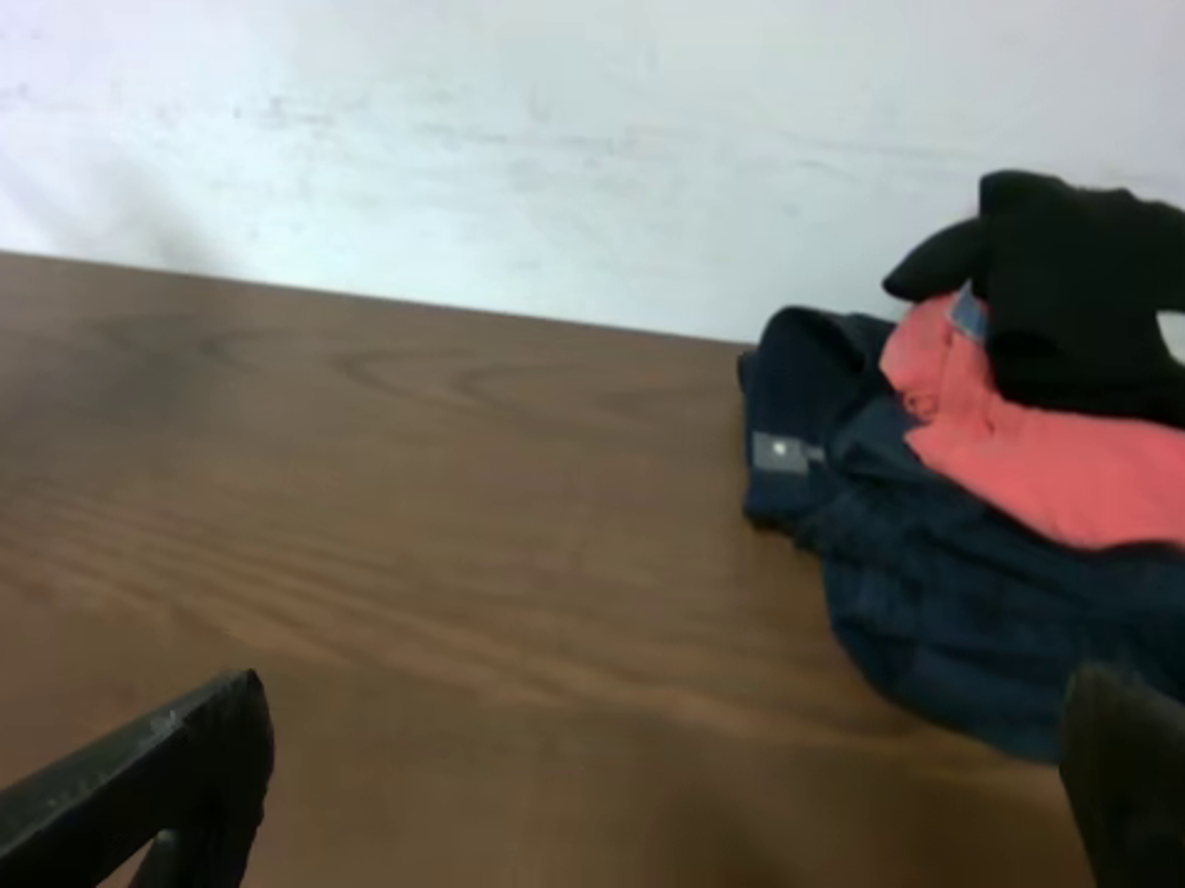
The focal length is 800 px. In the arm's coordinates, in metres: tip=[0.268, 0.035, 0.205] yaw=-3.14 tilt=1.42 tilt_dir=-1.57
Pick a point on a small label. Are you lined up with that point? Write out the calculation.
Small label: pixel (776, 455)
Where the gripper would land if lowered straight down: below the picture
Offset right in the picture ≈ 0.063 m
Offset up in the picture ≈ 0.296 m
Picture right, in the arm's axes = (cos(yaw), sin(yaw)) = (cos(-3.14), sin(-3.14)) = (-1.000, -0.002)
Picture up, in the arm's axes = (-sin(yaw), cos(yaw)) = (0.002, -1.000)
Move = offset right × picture right + offset up × picture up = 0.063 × (-1.000, -0.002) + 0.296 × (0.002, -1.000) = (-0.062, -0.296) m
Goal = tip + move = (0.268, 0.035) + (-0.062, -0.296) = (0.206, -0.261) m
Length of the move = √((-0.062)² + (-0.296)²) = 0.302 m
Lined up (within 0.02 m)? 0.302 ≥ 0.02, so no
